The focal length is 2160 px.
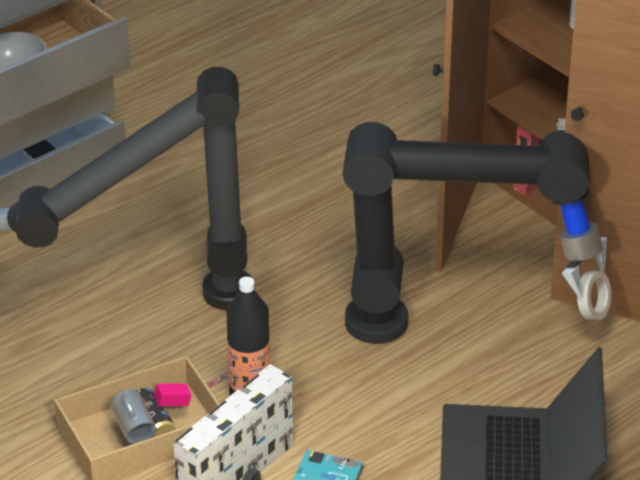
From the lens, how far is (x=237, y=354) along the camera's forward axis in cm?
445.7

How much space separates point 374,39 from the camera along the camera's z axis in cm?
562.8

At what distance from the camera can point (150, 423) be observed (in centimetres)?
436.6

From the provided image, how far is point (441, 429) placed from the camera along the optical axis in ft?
14.742

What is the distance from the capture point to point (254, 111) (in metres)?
5.378

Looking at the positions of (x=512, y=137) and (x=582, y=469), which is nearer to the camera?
(x=582, y=469)

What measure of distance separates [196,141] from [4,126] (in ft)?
1.863

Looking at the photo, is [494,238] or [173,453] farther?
[494,238]

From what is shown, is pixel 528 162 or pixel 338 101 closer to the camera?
pixel 528 162

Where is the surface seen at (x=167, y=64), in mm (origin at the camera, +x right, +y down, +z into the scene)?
(-392, -451, 5539)

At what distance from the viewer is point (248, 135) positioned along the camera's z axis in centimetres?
529.9

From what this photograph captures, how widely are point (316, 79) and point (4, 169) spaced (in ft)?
2.785

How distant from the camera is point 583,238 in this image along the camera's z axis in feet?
14.885

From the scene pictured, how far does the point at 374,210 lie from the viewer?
450.3cm

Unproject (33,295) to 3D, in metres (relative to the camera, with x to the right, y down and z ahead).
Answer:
(-0.642, 0.124, 4.830)

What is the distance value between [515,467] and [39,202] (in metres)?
1.117

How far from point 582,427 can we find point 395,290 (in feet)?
1.772
